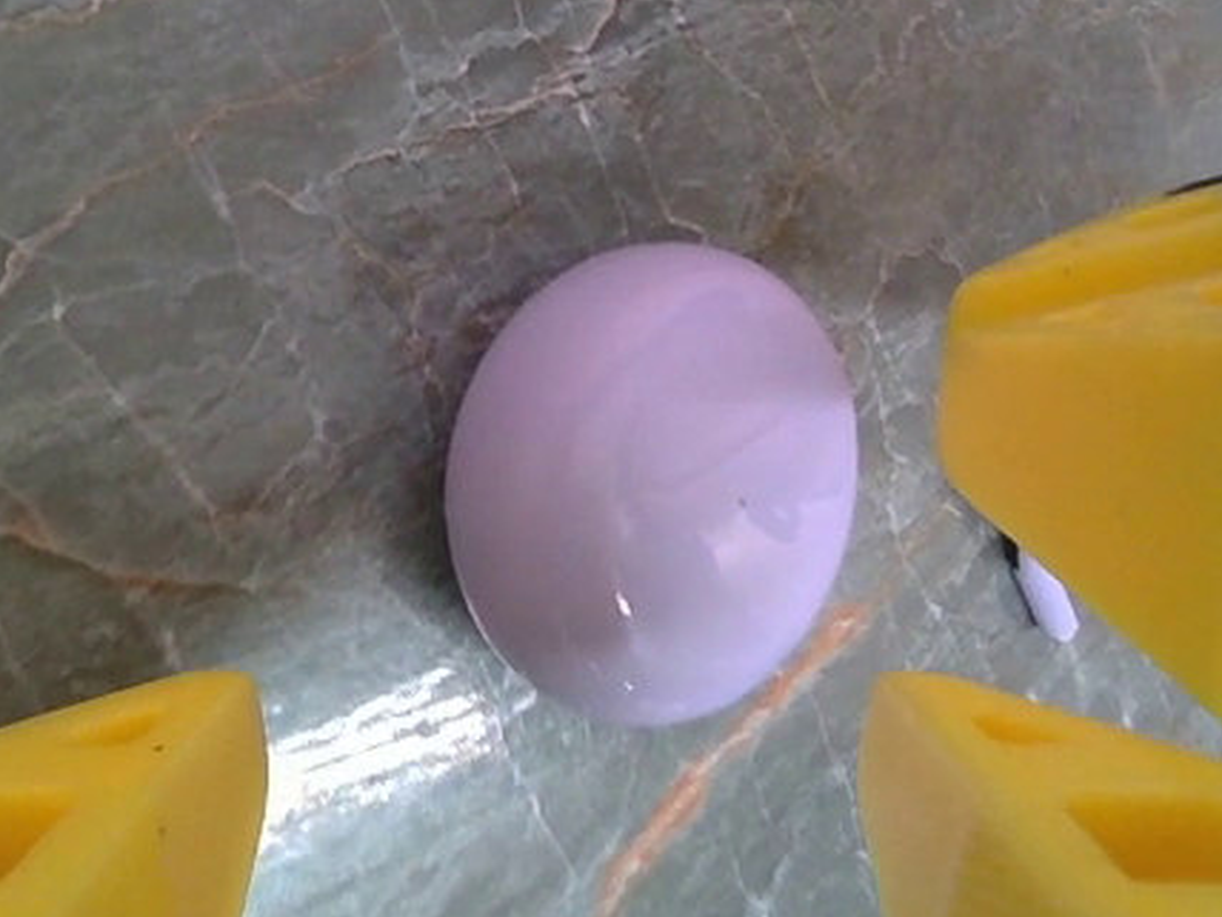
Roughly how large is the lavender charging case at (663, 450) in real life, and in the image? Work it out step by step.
True size ≈ 4.7 cm
Edge pixels: (566, 704), (738, 259)
Size in the image = √((738 - 566)² + (704 - 259)²) = 477 px
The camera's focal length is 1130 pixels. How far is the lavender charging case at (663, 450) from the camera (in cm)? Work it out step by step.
Distance from the camera = focal length · true size / size in the image = 1130 · 4.7 / 477 = 11.1 cm
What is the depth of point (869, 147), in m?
0.15
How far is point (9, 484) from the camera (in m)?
0.09
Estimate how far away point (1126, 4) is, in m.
0.19
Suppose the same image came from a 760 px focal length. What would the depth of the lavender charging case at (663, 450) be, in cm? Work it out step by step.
Distance from the camera = focal length · true size / size in the image = 760 · 4.7 / 477 = 7.5 cm
